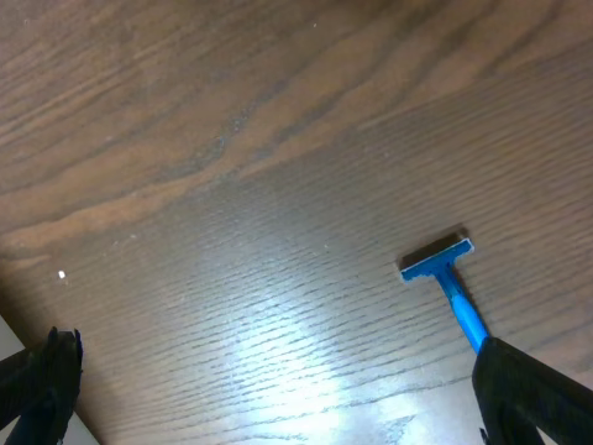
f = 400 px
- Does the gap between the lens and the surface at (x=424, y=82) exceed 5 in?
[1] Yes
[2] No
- 1
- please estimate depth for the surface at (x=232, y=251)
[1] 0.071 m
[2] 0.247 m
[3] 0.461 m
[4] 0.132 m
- 2
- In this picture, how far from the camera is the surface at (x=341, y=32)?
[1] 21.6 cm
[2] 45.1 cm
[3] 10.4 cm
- 1
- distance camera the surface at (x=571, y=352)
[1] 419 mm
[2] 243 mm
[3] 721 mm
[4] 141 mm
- 2
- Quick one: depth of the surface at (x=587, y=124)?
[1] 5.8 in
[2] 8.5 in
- 2
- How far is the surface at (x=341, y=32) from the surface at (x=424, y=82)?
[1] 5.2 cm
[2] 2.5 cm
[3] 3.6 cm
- 1
